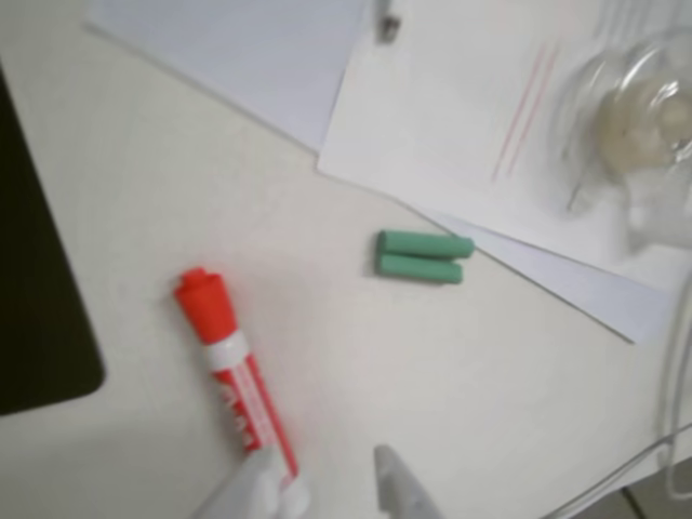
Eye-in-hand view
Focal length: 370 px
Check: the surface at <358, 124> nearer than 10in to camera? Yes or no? yes
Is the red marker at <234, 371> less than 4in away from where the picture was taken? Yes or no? no
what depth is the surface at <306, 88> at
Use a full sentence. The image puts the surface at <306, 88> at a depth of 6.0in.
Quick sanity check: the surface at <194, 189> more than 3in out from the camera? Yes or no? yes
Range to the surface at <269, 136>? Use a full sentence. The depth of the surface at <269, 136> is 6.0in.
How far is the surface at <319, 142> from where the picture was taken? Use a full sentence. The scene depth at the surface at <319, 142> is 6.2in.
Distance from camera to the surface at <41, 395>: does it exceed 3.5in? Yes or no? yes
